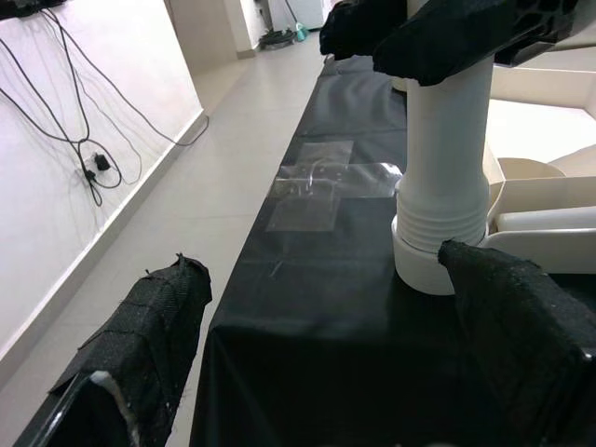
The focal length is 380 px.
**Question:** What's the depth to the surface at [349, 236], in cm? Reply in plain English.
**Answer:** Looks like 32.5 centimeters.

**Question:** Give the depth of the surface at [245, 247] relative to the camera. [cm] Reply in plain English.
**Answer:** About 33.9 centimeters from the camera.

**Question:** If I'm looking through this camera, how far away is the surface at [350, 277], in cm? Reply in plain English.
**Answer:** Its depth is about 28.9 centimeters.

